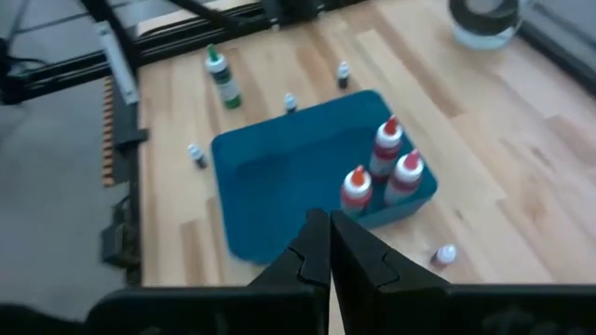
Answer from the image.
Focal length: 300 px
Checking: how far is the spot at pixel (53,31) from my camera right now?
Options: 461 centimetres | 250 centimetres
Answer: 250 centimetres
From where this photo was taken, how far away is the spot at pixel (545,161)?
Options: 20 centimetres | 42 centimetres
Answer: 42 centimetres
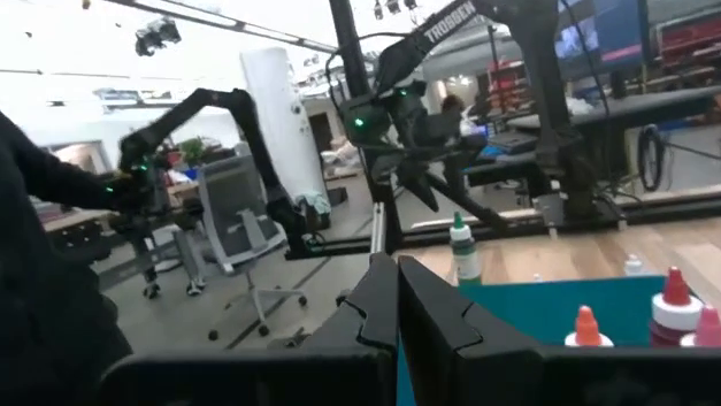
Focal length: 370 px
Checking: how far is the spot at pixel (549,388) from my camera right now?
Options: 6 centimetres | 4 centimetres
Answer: 4 centimetres
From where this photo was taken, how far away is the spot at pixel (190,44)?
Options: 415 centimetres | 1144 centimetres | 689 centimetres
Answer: 415 centimetres
